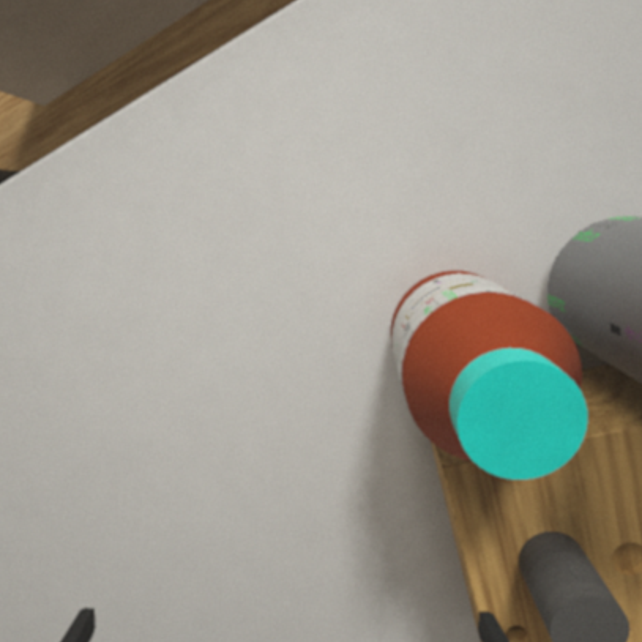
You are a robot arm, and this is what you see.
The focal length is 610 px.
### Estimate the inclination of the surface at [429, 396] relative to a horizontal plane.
61°.

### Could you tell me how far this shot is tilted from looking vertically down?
11°.

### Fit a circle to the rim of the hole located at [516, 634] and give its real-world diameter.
0.7cm.

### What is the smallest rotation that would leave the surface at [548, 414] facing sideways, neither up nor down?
90°.

